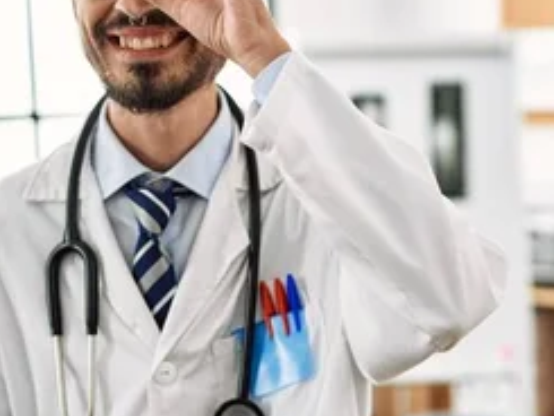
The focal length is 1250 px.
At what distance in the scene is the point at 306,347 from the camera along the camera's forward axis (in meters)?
1.34

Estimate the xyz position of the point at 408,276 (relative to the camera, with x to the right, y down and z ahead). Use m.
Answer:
(0.12, 0.06, 1.14)

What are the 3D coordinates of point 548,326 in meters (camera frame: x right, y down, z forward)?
(0.91, 0.40, 4.12)

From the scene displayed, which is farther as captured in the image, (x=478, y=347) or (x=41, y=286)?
(x=478, y=347)

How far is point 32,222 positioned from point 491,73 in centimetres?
244

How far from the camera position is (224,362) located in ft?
4.49

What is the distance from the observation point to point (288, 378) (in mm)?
1337

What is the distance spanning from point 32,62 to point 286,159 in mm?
2344

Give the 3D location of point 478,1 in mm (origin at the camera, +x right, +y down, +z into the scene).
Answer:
(716, -738, 4419)

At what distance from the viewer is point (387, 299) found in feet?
3.83

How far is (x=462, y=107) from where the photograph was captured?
367 centimetres

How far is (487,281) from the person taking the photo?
1203 millimetres

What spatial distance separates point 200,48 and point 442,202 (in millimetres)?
335

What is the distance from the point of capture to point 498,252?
1272 mm

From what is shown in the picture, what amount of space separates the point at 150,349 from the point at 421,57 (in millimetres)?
2459

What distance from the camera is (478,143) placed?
3.67m

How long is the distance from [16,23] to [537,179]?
1.89 meters

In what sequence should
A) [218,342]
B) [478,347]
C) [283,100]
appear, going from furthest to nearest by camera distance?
[478,347]
[218,342]
[283,100]

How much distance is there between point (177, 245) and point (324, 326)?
204 millimetres

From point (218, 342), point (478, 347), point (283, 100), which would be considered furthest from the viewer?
point (478, 347)

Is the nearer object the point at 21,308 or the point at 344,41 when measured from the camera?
the point at 21,308

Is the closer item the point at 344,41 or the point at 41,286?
the point at 41,286

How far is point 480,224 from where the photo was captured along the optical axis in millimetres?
3643
